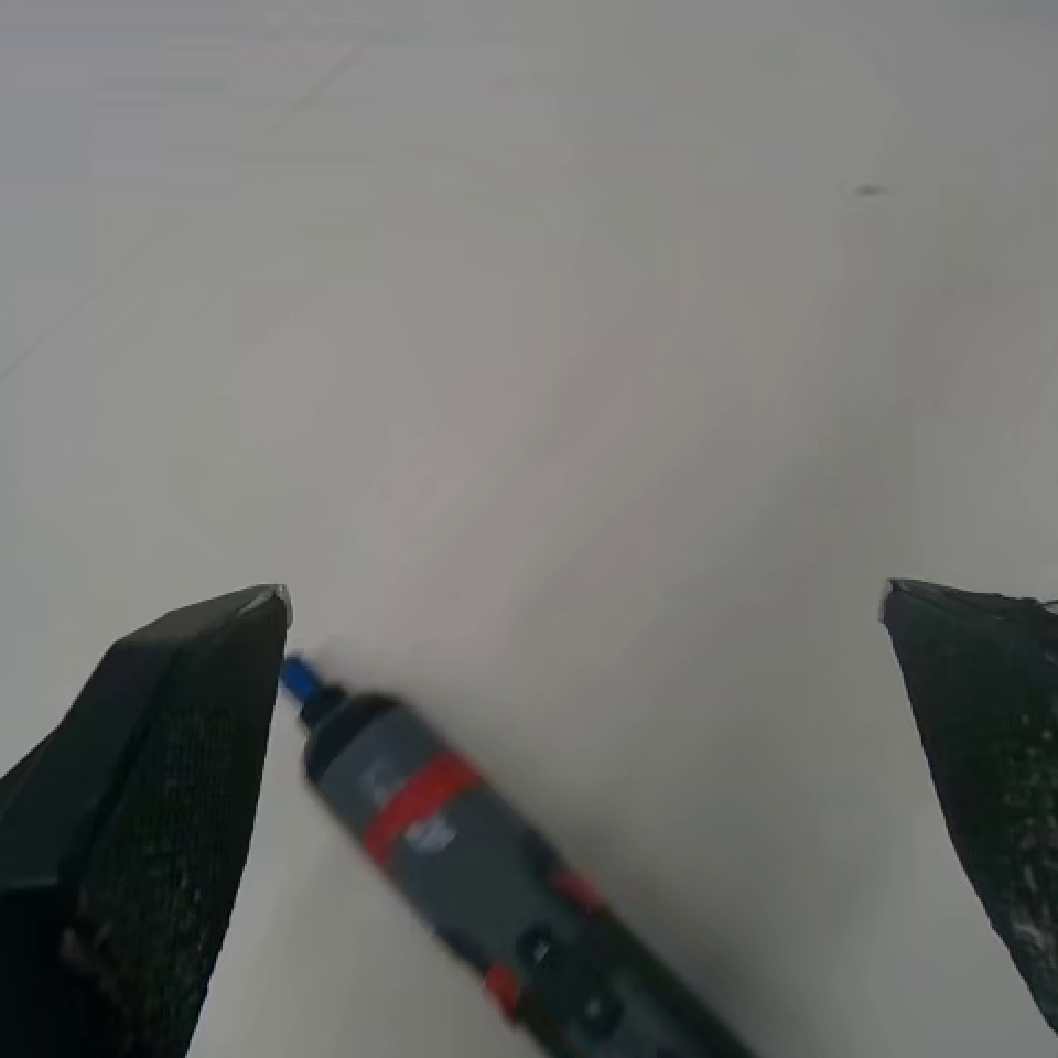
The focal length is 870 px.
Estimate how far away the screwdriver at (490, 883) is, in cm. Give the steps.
Actual size ≈ 2.9 cm
Edges: (437, 935), (540, 836)
Apparent size = √((540 − 437)² + (935 − 836)²) = 143 px
Depth = focal length × actual size ÷ apparent size = 870 × 2.9 ÷ 143 = 17.6 cm
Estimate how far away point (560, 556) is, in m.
0.249
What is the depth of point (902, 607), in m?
0.101
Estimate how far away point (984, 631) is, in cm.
8.2
